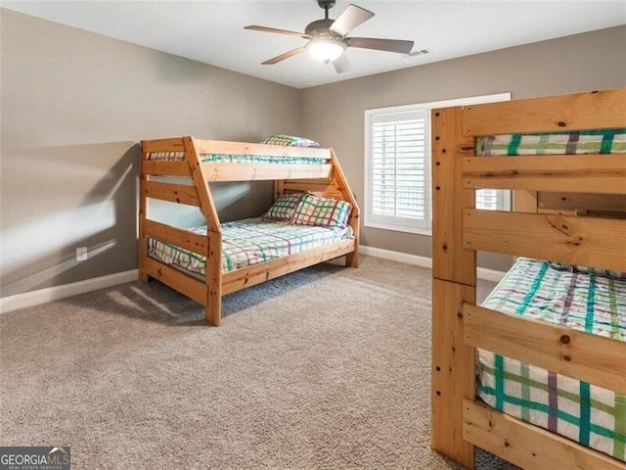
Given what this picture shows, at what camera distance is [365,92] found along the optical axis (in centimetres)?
463

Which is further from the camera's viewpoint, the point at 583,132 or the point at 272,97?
the point at 272,97

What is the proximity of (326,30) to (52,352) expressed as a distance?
2758mm

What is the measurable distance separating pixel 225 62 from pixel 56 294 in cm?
291

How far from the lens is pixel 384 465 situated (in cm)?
141

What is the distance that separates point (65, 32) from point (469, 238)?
12.0 ft

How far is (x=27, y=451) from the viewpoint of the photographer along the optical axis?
1.50m

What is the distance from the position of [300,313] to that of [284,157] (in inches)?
62.3

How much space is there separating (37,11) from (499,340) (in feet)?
12.6

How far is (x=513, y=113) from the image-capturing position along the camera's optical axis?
114 cm

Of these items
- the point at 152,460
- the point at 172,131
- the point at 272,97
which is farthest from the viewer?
the point at 272,97

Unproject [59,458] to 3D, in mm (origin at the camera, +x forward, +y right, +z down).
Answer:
(1464, -1039, 915)

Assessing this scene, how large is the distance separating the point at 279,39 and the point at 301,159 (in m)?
1.14

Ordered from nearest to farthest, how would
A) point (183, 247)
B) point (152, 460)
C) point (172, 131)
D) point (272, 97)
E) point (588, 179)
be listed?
point (588, 179)
point (152, 460)
point (183, 247)
point (172, 131)
point (272, 97)

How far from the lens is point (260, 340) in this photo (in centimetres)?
247

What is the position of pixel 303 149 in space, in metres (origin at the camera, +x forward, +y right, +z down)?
(3.79, -0.10, -0.91)

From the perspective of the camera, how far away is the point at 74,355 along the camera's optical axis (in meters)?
2.23

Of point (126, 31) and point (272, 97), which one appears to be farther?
point (272, 97)

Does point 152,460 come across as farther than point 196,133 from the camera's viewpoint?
No

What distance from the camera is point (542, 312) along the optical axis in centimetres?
159

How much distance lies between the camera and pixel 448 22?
2941 mm

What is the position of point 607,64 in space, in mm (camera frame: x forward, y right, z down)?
(3051, 2515, -1456)

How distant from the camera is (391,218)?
4.58 meters
